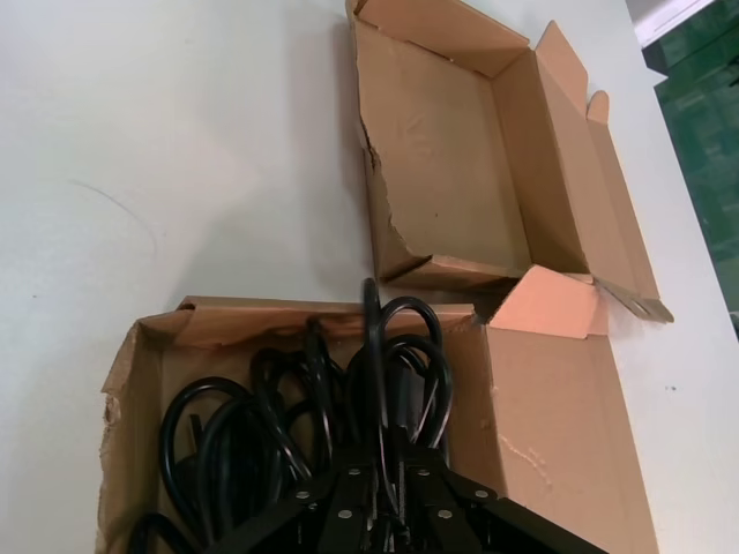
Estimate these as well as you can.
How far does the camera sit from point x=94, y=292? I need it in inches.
about 8.8 inches
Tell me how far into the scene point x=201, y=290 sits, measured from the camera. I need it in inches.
about 9.9 inches
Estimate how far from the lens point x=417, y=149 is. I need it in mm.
about 371 millimetres
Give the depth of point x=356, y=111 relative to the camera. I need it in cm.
about 35.4 centimetres
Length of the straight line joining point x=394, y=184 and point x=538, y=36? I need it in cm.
about 36.7 centimetres
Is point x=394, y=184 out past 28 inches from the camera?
no
